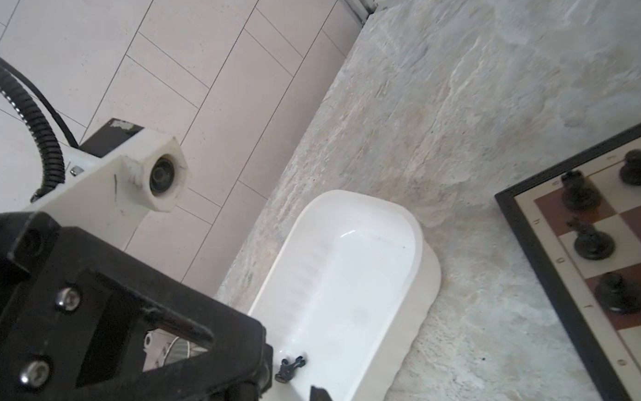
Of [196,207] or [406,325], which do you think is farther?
[196,207]

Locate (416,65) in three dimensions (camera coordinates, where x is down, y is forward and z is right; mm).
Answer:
(-164, 460, 121)

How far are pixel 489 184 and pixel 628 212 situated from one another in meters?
0.095

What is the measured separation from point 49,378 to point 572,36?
435 mm

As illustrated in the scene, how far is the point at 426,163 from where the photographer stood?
1.220 feet

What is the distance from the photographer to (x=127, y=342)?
110 mm

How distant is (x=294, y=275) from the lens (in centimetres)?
37.1

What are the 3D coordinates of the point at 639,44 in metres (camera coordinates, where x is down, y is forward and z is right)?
(-0.108, 0.297, 0.236)

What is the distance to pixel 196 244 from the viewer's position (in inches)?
22.63

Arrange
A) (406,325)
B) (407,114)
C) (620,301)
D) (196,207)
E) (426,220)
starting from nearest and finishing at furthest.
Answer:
(620,301), (406,325), (426,220), (407,114), (196,207)

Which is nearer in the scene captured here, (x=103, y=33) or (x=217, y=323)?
(x=217, y=323)

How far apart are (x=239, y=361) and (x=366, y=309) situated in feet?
0.833

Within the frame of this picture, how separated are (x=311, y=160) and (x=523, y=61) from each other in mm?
280

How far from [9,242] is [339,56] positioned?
2.144 feet

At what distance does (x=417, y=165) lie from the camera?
1.245ft

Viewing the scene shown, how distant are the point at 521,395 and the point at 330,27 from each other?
1.987 feet

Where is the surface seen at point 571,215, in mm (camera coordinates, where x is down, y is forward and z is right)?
(12, 248, 169)

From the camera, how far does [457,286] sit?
11.33 inches

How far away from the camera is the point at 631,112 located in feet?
0.903

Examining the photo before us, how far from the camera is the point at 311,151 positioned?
540 mm

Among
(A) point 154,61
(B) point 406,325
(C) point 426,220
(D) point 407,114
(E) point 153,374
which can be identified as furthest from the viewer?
(A) point 154,61

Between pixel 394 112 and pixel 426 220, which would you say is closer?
pixel 426 220

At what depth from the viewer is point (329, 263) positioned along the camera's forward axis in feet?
1.273
